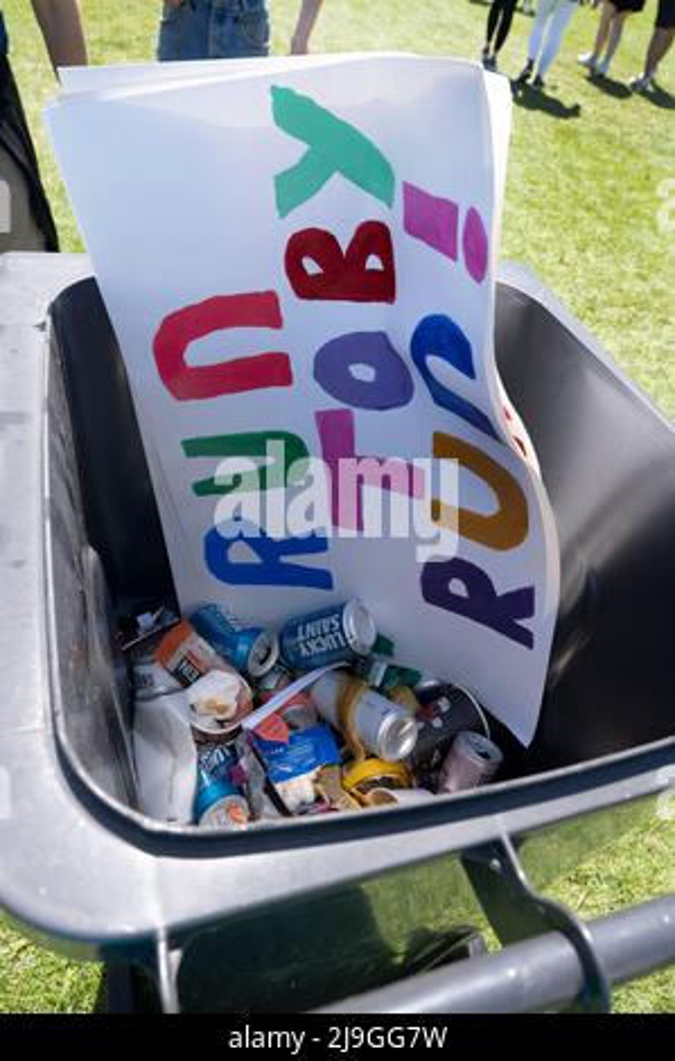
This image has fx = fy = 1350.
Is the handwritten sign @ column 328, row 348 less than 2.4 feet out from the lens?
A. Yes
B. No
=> B.
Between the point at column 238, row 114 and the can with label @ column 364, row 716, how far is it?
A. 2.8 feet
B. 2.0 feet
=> B.
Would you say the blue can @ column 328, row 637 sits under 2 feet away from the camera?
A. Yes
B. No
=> B.
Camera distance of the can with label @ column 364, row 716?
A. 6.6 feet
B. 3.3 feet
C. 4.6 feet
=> C.
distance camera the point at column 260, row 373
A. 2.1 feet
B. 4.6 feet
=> B.
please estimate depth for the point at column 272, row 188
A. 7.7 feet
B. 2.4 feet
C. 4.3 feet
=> C.
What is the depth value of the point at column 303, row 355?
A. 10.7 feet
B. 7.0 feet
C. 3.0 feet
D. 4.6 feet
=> D.
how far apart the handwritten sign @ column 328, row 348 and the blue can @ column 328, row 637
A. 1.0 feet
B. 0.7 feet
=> A.
